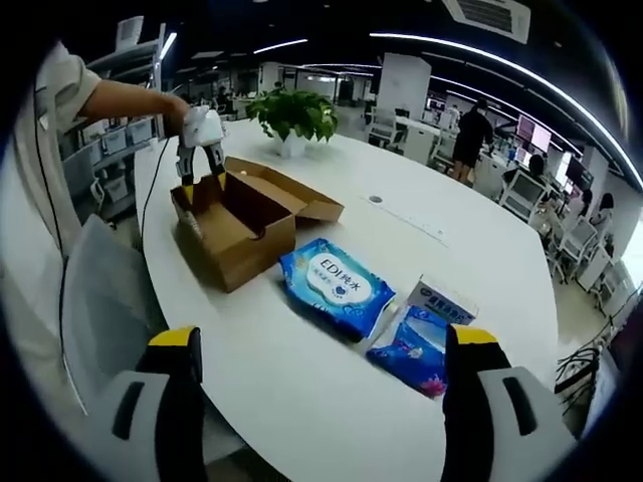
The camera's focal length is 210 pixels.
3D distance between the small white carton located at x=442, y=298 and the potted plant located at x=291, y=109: 757mm
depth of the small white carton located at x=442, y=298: 279mm
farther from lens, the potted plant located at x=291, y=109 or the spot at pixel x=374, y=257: the potted plant located at x=291, y=109
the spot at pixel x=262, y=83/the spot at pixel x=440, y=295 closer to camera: the spot at pixel x=440, y=295
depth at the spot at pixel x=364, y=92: 4834mm
